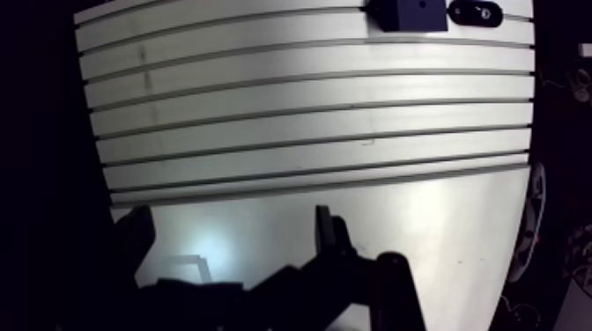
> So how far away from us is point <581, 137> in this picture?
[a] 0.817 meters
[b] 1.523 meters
[b] 1.523 meters
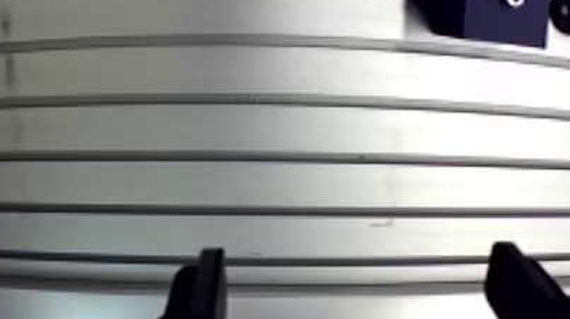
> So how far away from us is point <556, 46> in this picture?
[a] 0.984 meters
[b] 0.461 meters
[b] 0.461 meters
